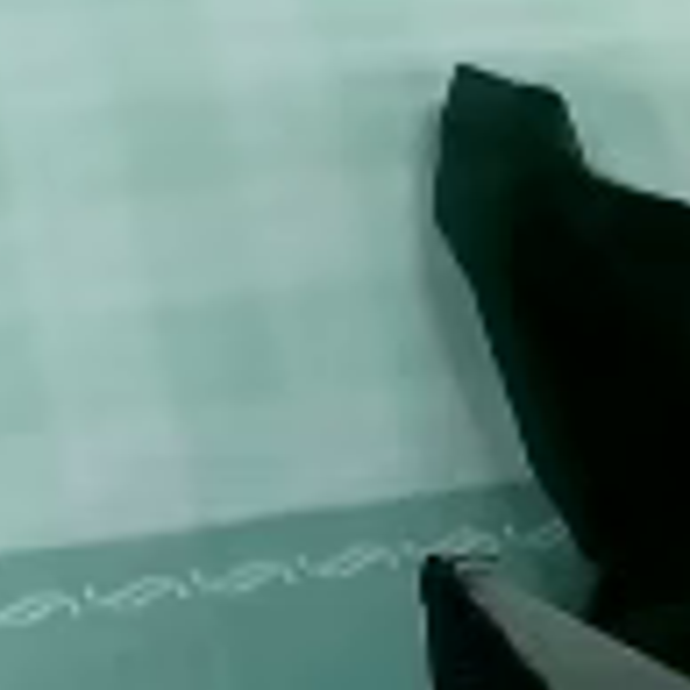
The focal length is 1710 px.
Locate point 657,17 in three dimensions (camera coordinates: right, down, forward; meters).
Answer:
(0.112, -0.119, 0.639)

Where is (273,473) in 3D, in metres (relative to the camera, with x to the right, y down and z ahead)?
(-0.023, 0.041, 0.550)

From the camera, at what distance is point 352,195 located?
0.588m

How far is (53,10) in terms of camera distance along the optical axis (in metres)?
0.585

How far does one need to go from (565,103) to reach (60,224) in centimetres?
18.0

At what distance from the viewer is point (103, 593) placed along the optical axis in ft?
1.724

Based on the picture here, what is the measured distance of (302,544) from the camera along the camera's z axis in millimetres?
546

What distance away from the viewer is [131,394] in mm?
547

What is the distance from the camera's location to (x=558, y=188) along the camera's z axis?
587 millimetres

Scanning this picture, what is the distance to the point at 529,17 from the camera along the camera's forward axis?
24.68 inches

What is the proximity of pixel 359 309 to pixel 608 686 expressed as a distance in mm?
473

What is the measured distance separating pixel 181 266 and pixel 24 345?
0.059m

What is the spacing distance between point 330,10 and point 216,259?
0.105 m

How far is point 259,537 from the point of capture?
1.781 feet

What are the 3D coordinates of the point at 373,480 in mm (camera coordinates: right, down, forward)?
(9, 44, 558)

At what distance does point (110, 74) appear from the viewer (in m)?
0.582

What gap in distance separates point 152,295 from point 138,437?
49 millimetres

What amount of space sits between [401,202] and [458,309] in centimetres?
4.2
